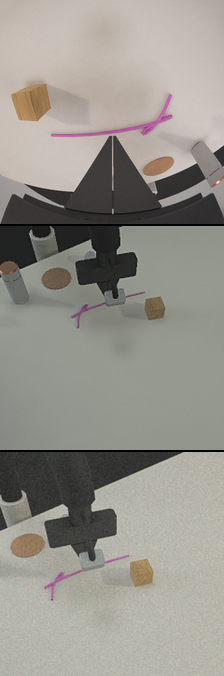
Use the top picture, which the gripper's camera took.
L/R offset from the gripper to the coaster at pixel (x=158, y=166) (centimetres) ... right 13.0
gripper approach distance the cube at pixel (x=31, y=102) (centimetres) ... 1.1
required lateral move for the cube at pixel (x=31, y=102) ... left
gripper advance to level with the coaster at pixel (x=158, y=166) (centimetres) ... 5.8
